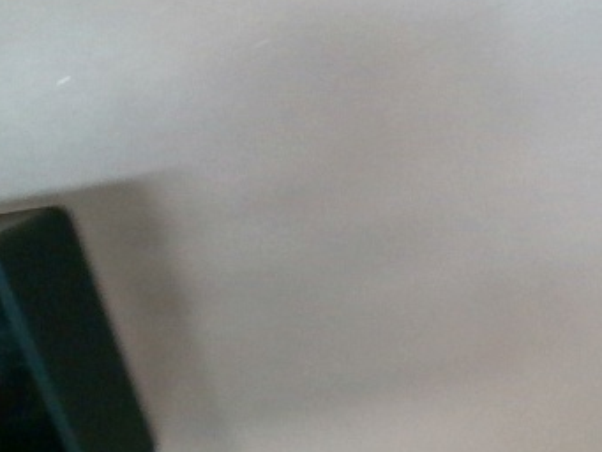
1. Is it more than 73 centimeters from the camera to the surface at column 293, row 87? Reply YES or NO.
NO
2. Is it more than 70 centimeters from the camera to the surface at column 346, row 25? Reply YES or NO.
NO
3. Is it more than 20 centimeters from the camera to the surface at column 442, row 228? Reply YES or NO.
YES
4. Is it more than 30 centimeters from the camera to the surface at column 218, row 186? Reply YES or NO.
YES
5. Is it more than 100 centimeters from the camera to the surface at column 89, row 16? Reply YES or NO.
NO
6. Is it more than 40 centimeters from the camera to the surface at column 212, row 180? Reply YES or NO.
YES
